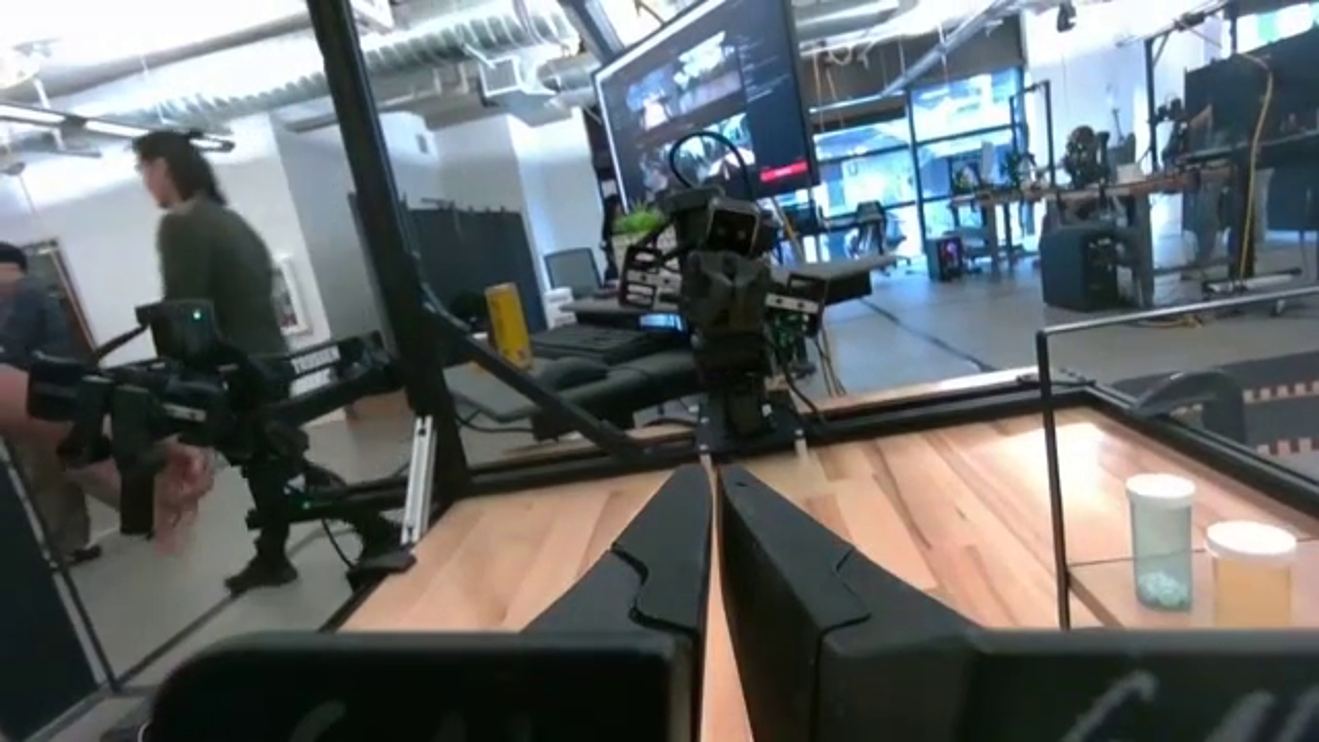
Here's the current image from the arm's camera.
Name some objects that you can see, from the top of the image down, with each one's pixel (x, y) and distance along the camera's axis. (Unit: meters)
1. large monitor: [728, 69]; 1.232 m
2. yellow object: [508, 322]; 1.190 m
3. clear jar with white lid: [1161, 506]; 0.308 m
4. clear jar with white lid: [1254, 561]; 0.257 m

